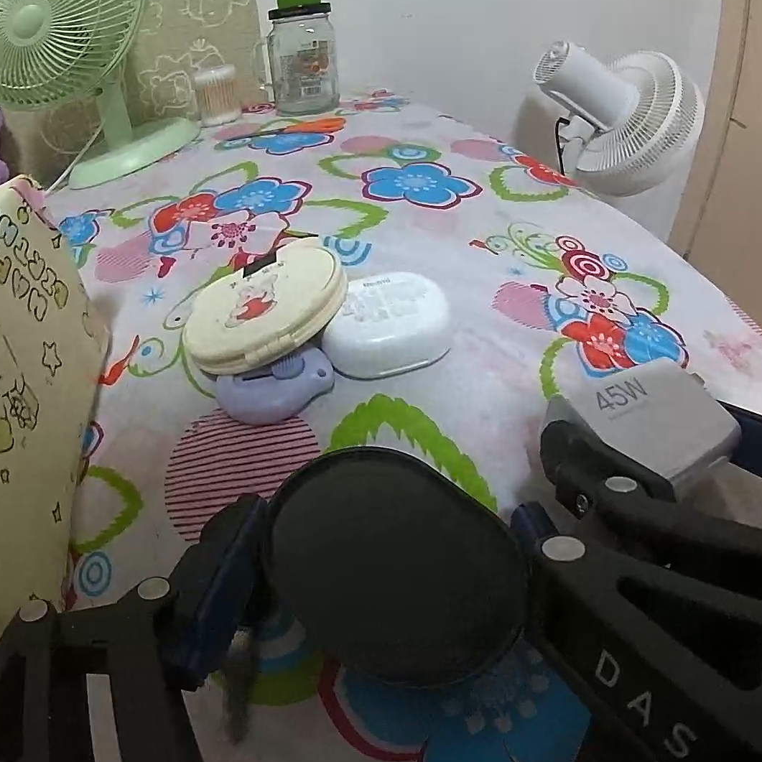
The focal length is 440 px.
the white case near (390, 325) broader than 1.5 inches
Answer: Yes.
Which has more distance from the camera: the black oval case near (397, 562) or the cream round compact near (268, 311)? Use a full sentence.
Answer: Between the cream round compact near (268, 311) and the black oval case near (397, 562), the object deeper in the scene is the cream round compact.
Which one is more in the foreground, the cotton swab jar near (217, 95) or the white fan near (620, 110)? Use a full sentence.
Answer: When the cotton swab jar near (217, 95) and the white fan near (620, 110) are compared by distance to the camera, the closer is the cotton swab jar.
